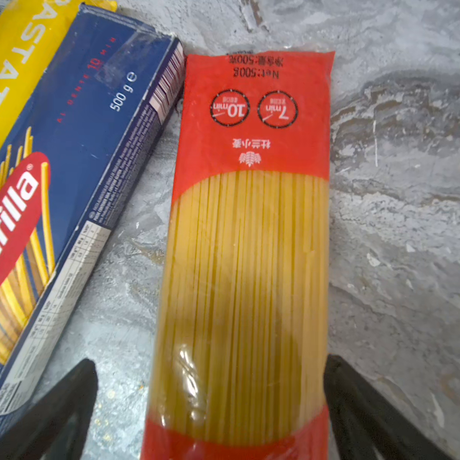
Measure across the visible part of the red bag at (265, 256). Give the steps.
Real span ≈ 7.6 cm
Edge pixels: (166, 255), (328, 257)
Span in pixels = √((328 − 166)² + (257 − 255)²) = 162 px
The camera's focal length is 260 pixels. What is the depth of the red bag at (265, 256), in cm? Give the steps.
Depth = focal length × real span ÷ span in pixels = 260 × 7.6 ÷ 162 = 12.2 cm
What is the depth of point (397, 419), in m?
0.07
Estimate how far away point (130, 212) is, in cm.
16.3
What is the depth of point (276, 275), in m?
0.12
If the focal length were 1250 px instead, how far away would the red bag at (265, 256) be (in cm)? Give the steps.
Depth = focal length × real span ÷ span in pixels = 1250 × 7.6 ÷ 162 = 58.6 cm
